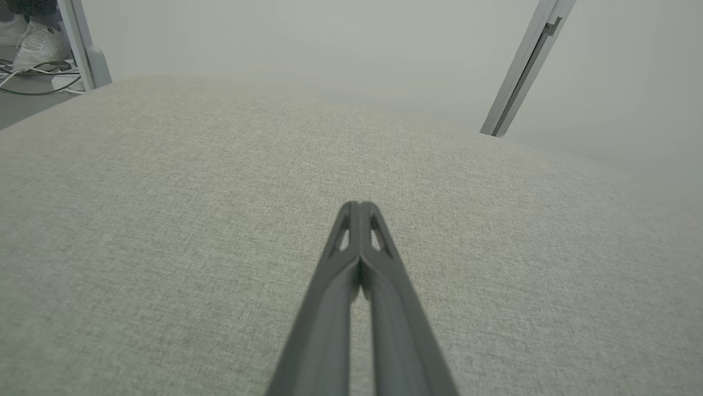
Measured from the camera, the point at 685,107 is 0.580m away.
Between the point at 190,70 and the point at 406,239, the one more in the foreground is the point at 406,239.
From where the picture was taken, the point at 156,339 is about 0.152m away.
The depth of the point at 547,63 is 0.591m.
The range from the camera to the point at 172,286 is 0.171m.
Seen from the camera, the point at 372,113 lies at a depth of 0.398m.
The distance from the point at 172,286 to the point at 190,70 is 0.716m.
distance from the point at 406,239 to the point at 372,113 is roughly 0.231m
